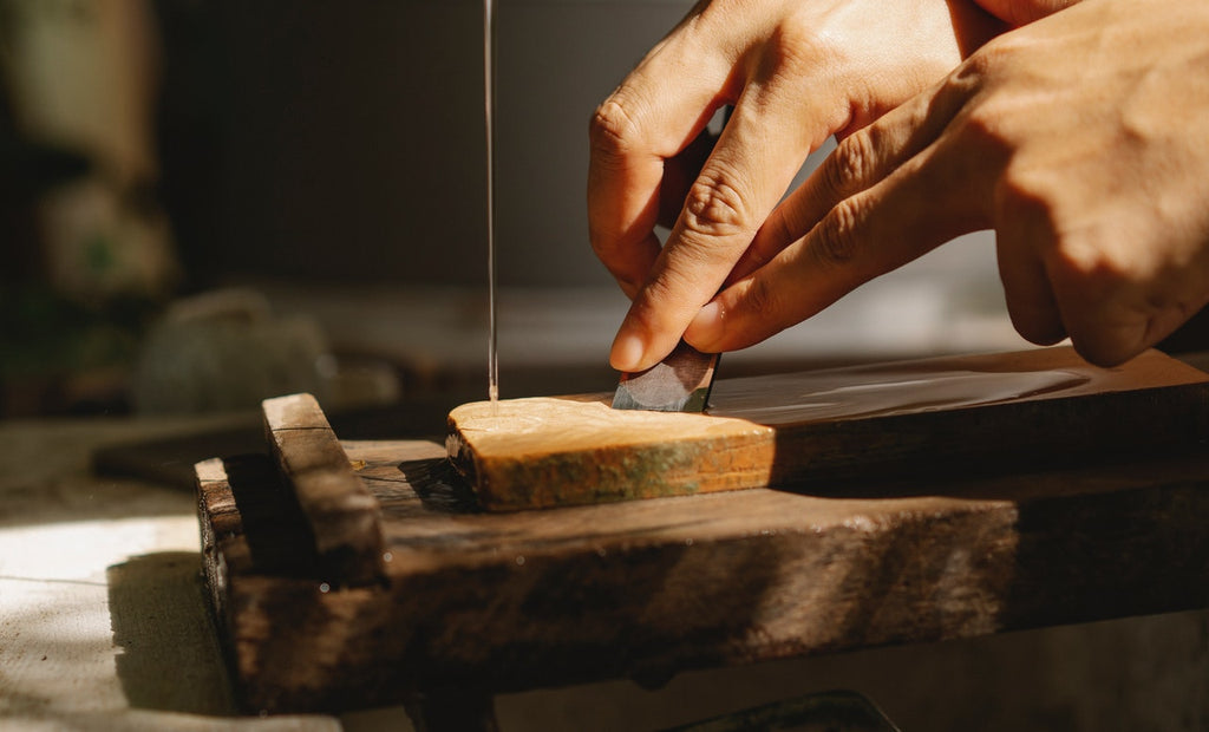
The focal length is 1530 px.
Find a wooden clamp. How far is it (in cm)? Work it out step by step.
Position in the image: (325, 489)
Edges: (282, 397), (366, 581)
Span in the image = √((366 − 282)² + (581 − 397)²) = 202 px
Real span ≈ 6.3 cm
Distance = focal length × real span ÷ span in the image = 1530 × 6.3 ÷ 202 = 47.7 cm
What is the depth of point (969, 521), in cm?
49.9
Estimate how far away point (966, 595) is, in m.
0.505
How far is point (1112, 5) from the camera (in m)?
0.528
